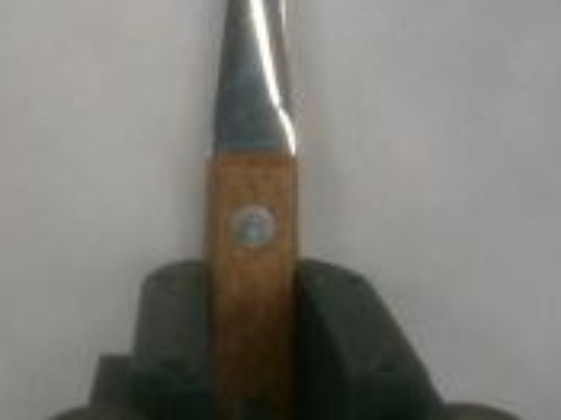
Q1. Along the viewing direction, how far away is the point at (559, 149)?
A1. 120 millimeters

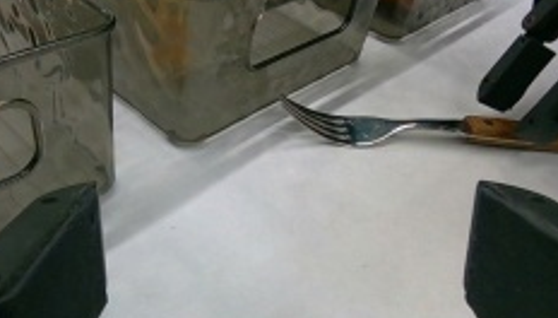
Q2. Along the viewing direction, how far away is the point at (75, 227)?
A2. 81 millimeters

